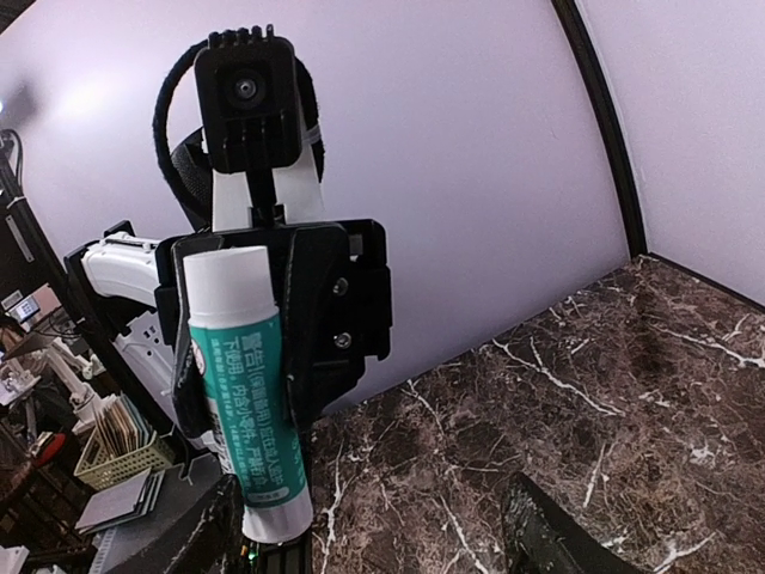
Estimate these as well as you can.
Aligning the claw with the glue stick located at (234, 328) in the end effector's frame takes 31 mm to the left and 41 mm up.
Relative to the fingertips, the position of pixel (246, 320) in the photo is higher.
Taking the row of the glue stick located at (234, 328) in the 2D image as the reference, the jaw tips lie below it.
